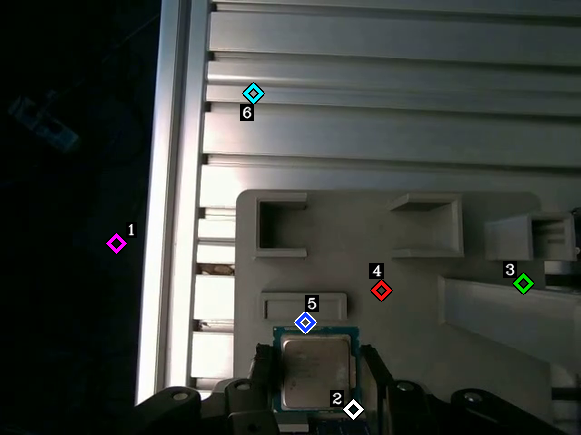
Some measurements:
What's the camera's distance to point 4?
The camera is 9.7 inches from point 4.

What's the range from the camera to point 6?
10.5 inches from the camera.

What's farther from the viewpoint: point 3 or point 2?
Point 3 is the more distant one.

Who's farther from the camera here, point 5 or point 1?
The more distant is point 1.

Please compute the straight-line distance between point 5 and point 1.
Close to 39.4 inches.

